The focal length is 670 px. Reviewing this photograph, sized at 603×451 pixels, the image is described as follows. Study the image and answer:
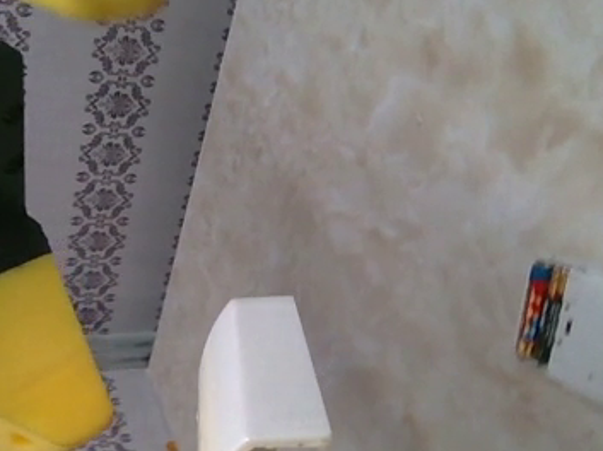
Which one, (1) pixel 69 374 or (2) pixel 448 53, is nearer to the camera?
(1) pixel 69 374

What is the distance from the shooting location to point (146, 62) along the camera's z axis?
697 millimetres

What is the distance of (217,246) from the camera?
0.661m

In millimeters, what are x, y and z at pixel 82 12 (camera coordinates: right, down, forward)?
(-26, -26, 80)

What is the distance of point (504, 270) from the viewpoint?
354 millimetres

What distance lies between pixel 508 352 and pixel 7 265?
0.851 feet

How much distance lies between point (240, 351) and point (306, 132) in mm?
445

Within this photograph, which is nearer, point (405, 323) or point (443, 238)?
point (443, 238)

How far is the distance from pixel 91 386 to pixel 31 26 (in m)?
0.565

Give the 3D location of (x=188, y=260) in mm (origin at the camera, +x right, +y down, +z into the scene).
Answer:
(-123, 38, 726)

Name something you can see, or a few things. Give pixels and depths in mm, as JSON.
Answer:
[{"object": "table", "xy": [487, 60], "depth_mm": 367}]

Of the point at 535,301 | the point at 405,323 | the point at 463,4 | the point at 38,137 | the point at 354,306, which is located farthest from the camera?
the point at 38,137

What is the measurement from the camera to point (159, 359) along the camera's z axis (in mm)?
815

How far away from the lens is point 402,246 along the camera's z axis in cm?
42.1

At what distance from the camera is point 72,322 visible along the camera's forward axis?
6.47 inches

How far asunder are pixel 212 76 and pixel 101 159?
0.154m

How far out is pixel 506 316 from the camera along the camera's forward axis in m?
0.352

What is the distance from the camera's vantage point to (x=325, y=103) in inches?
19.50
